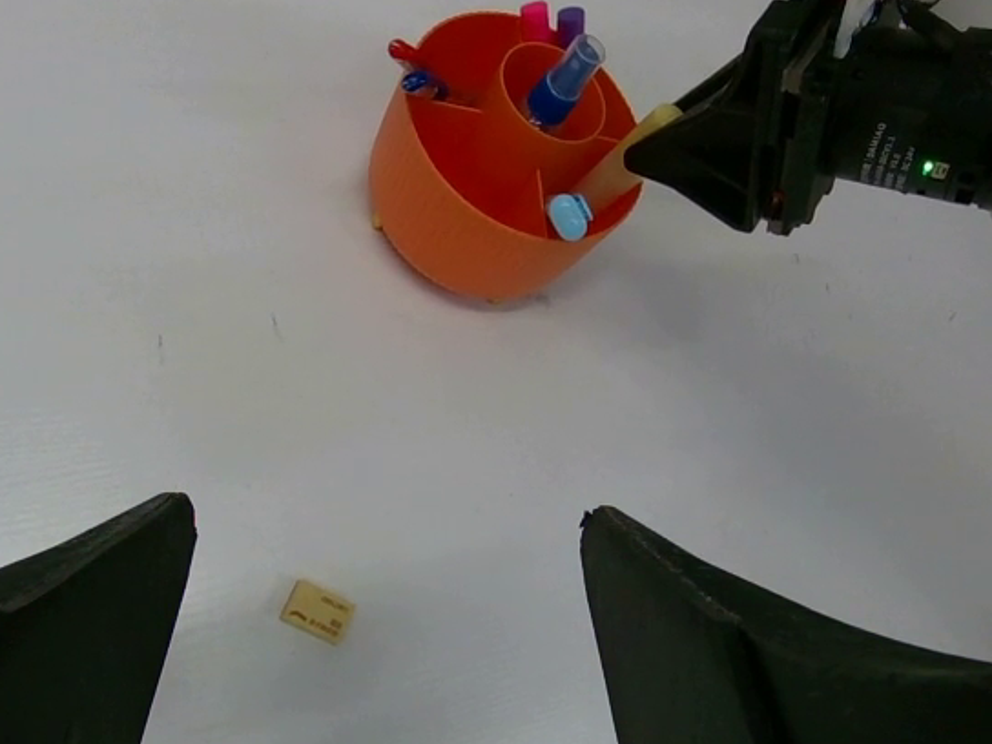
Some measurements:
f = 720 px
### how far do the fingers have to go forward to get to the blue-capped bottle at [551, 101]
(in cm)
27.1 cm.

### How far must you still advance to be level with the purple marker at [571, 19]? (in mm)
353 mm.

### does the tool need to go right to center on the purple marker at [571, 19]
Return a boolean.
True

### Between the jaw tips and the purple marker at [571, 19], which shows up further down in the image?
The jaw tips.

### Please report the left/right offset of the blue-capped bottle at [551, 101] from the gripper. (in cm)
Right by 7.3 cm.

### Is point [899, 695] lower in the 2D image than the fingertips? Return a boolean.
True.

